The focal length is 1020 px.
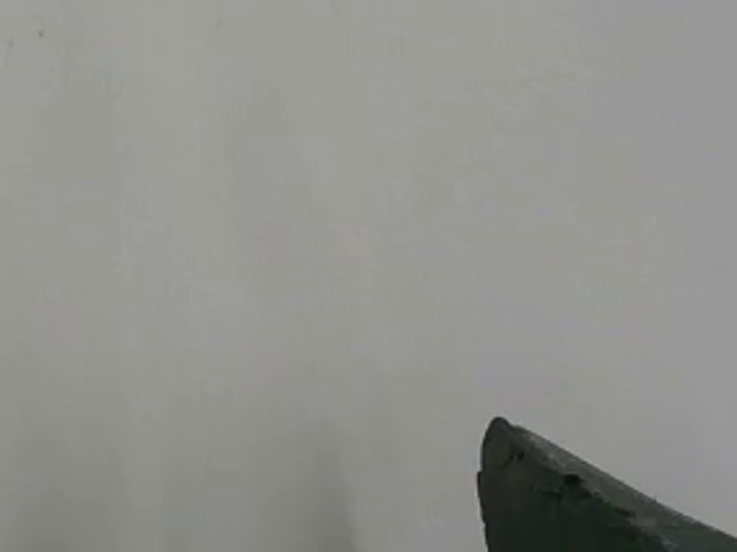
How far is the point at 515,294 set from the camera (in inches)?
10.08

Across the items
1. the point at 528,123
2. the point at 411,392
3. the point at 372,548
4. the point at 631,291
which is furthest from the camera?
the point at 528,123

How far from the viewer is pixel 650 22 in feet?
1.031

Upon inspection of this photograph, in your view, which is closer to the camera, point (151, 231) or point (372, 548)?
point (372, 548)

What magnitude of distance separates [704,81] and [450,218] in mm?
91

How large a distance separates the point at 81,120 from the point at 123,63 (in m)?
0.023

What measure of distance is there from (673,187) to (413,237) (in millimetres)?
72

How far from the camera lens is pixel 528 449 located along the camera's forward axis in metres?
0.139

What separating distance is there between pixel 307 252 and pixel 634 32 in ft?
0.410

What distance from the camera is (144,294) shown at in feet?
0.791

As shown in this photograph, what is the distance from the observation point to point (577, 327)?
0.253 m

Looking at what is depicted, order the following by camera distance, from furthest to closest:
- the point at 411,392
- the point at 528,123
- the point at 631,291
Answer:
the point at 528,123 → the point at 631,291 → the point at 411,392

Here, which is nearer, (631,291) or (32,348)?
(32,348)

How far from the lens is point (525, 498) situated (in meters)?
0.136

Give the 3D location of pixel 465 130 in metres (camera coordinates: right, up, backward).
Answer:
(0.025, 0.039, -0.282)

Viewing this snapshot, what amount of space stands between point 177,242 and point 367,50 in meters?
0.084

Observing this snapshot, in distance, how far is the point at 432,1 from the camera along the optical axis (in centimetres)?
30.8

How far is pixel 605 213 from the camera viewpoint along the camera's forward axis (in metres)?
0.273

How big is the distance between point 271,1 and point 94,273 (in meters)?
0.105

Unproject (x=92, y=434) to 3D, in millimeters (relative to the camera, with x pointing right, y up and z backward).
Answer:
(-62, -35, -220)

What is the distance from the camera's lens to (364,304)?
0.249 m

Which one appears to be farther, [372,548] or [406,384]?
[406,384]

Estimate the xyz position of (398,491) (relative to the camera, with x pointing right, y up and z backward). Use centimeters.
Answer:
(0.6, -4.7, -22.4)
